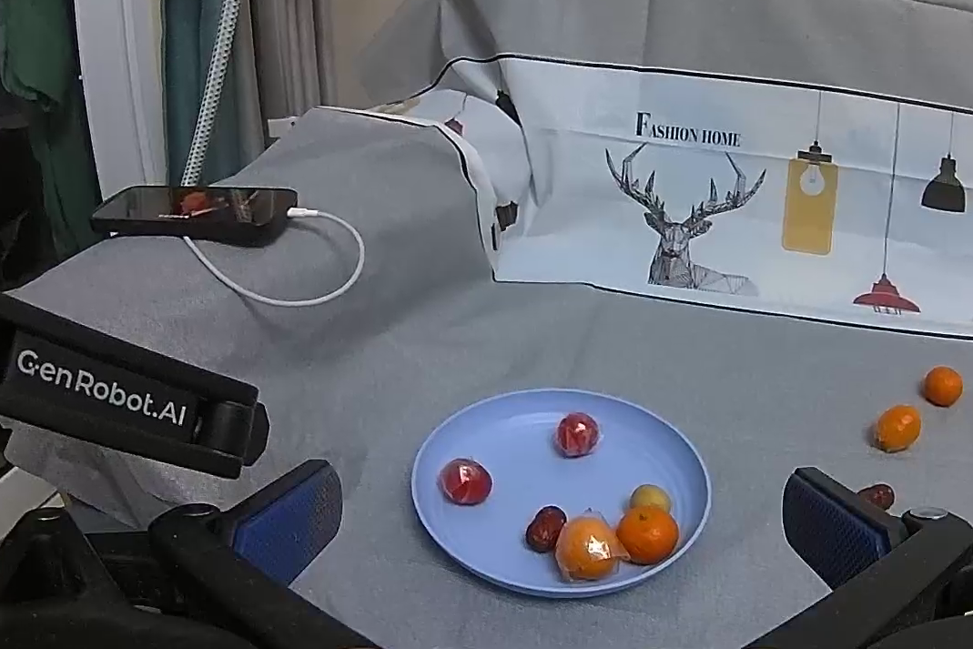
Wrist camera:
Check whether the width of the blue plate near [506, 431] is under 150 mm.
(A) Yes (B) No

(B) No

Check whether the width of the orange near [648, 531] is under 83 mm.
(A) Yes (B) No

(A) Yes

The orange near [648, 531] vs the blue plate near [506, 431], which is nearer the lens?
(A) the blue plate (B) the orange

(B) the orange

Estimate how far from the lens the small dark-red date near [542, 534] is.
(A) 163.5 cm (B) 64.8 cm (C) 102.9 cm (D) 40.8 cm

(D) 40.8 cm

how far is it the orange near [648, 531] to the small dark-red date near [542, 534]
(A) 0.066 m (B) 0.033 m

(A) 0.066 m

